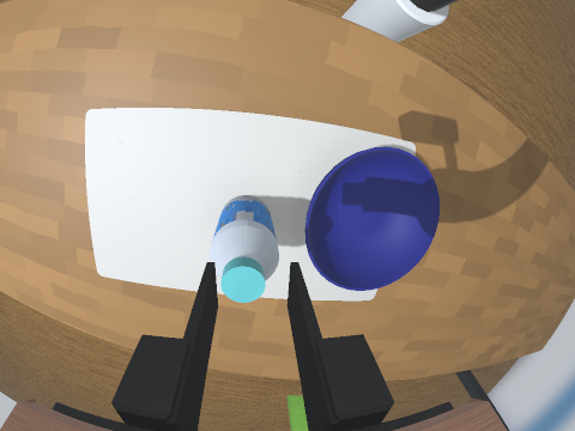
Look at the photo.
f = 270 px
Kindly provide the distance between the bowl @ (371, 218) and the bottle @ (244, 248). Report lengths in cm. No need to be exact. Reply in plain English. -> The actual distance between the bowl @ (371, 218) and the bottle @ (244, 248) is close to 18 cm.
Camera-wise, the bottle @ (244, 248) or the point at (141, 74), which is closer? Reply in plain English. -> For the bottle @ (244, 248) versus the point at (141, 74), closer to the camera is the bottle @ (244, 248).
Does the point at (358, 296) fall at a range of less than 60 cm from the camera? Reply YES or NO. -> YES.
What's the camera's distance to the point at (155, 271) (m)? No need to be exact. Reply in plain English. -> The z-distance from the camera to the point at (155, 271) is 0.30 m.
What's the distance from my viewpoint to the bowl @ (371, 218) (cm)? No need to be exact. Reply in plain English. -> Seen from the camera, the bowl @ (371, 218) lies at a depth of 31 cm.
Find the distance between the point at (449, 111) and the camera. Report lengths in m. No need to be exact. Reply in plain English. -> From where the picture was taken, the point at (449, 111) is about 0.28 m away.
